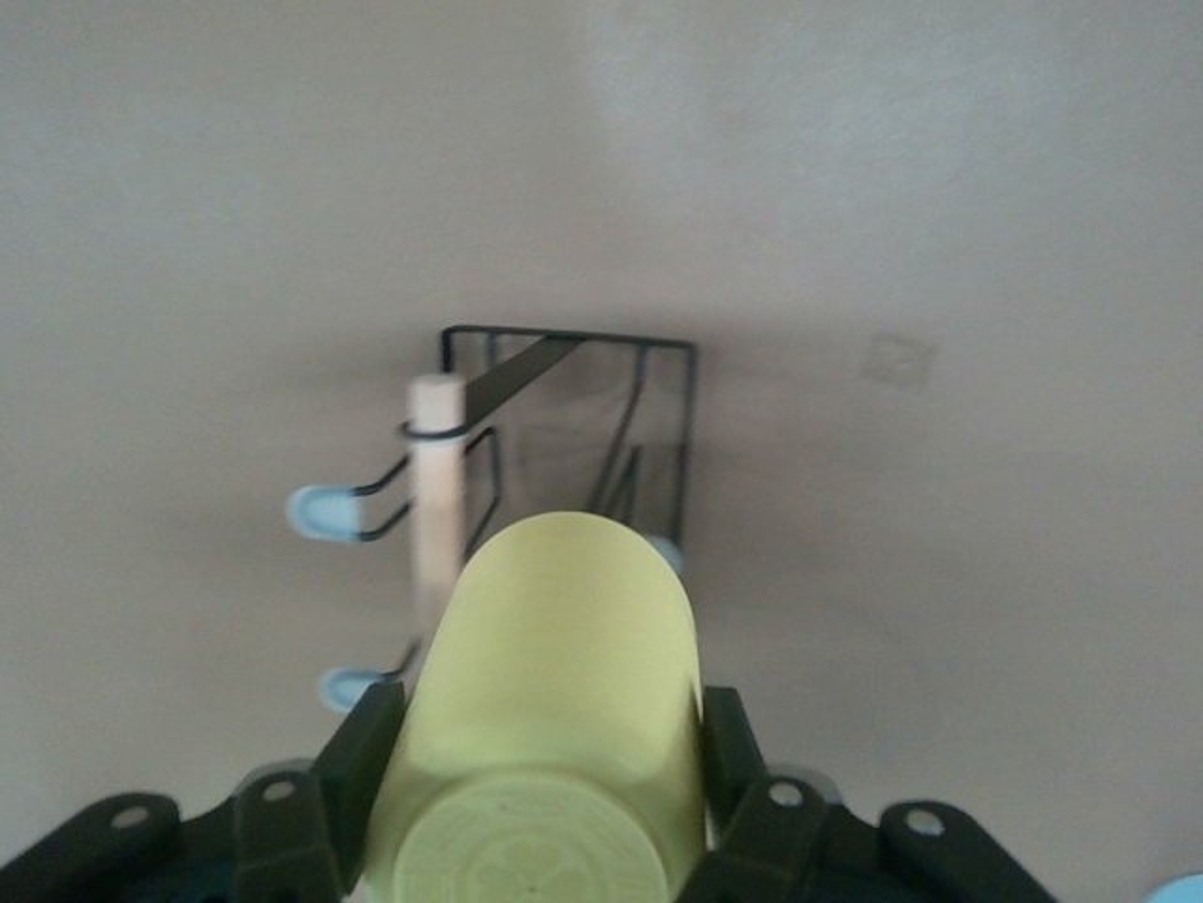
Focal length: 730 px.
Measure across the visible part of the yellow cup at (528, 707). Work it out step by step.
Actual size: about 5.5 cm
Edge pixels: (410, 707), (698, 707)
Size in the image = 698 - 410 = 288 px
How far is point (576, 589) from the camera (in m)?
0.15
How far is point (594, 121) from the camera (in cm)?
33.5
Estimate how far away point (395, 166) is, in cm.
35.9
